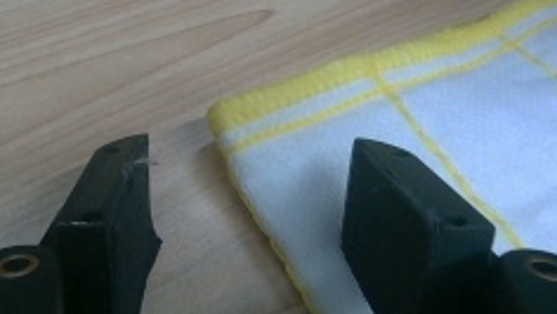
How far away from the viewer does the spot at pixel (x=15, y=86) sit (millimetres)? 115 mm
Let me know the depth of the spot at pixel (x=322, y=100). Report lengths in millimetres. 114 mm
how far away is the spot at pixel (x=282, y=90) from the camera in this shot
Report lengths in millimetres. 114 mm
